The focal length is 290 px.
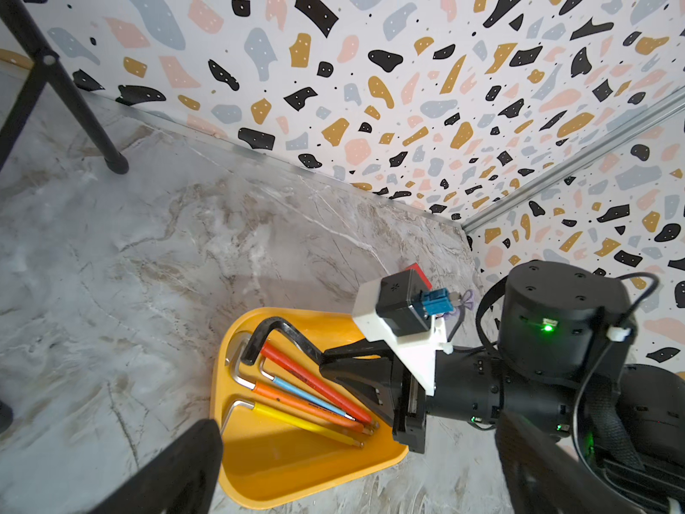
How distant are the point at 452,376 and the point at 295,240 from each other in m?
0.294

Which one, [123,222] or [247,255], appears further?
[247,255]

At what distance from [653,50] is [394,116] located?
44.5cm

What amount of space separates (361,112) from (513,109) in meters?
0.294

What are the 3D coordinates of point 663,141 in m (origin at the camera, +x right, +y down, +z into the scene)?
(0.661, -0.224, 0.562)

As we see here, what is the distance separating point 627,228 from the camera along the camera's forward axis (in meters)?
0.594

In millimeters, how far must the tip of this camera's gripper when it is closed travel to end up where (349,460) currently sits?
292

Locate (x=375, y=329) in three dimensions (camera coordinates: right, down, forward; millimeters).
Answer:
(22, 44, 184)

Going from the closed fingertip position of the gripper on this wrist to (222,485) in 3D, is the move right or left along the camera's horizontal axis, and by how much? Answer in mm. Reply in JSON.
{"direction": "left", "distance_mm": 96}

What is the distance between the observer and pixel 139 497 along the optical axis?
0.064 metres

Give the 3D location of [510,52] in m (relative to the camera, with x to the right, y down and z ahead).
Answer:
(0.252, -0.285, 0.427)

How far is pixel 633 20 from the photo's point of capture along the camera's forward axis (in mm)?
418

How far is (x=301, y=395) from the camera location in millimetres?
342

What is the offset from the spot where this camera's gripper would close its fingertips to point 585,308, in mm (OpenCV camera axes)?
(130, -27, 59)

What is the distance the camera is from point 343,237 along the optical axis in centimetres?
50.5

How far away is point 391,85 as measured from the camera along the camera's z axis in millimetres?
437

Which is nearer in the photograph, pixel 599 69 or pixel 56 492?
pixel 56 492

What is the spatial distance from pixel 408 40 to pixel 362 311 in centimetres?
37.1

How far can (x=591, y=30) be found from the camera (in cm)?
41.8

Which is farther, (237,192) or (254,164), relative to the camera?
(254,164)

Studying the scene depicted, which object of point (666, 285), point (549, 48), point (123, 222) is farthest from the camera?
point (666, 285)

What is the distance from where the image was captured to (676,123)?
21.63 inches

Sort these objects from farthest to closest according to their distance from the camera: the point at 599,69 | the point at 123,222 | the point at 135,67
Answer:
the point at 599,69
the point at 135,67
the point at 123,222

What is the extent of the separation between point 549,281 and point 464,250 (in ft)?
2.053

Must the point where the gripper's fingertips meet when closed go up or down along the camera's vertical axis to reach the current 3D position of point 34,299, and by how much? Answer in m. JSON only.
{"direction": "up", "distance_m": 0.021}

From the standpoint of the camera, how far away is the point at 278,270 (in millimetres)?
403

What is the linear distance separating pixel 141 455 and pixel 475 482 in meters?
0.490
